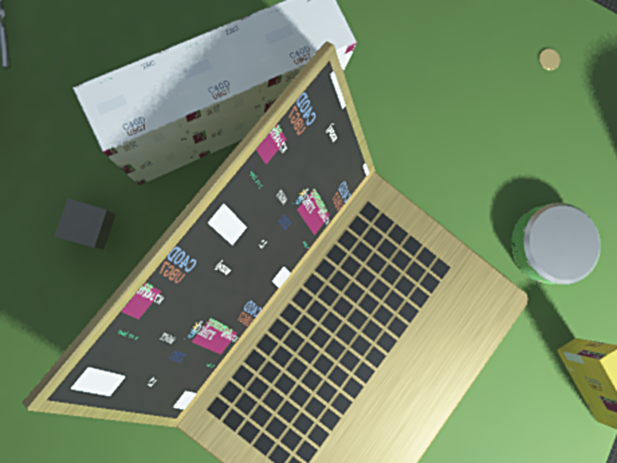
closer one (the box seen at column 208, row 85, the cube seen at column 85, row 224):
The box
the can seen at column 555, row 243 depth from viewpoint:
22 inches
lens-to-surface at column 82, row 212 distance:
20 inches
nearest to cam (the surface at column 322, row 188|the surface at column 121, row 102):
The surface at column 121, row 102
